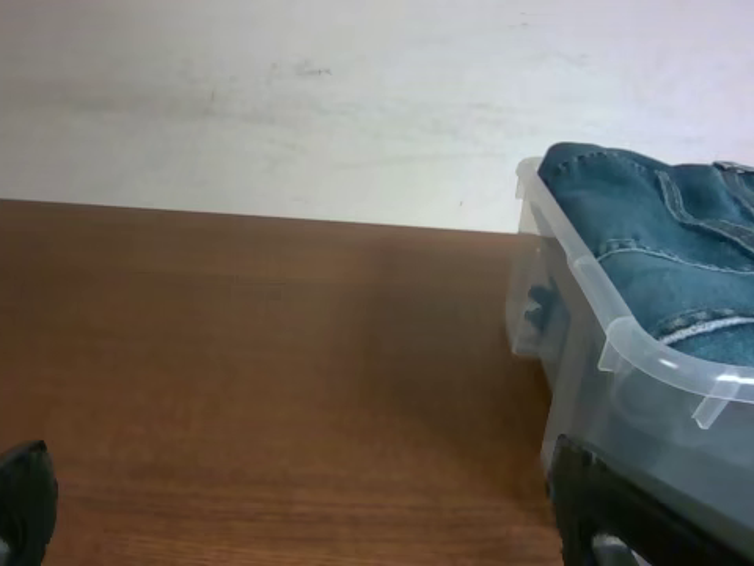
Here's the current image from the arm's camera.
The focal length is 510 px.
Where is the container @ <633, 370> left-right relative to the gripper fingers, and how far in mm? Roughly is fine. Digits only. Positive means right.
+131
Tell me the sideways offset of the jeans @ <682, 236> relative to the end effector. Use mm. Roughly is fine. Digits only. Positive means right.
+211
Give the along-axis distance from the fingertip plane to the container @ <633, 370>. Use mm. Roughly is fine. Digits only.
95
What's the approach-axis offset to the jeans @ <682, 236> from the fingertips in mm? Roughly is fine. Digits only.
195
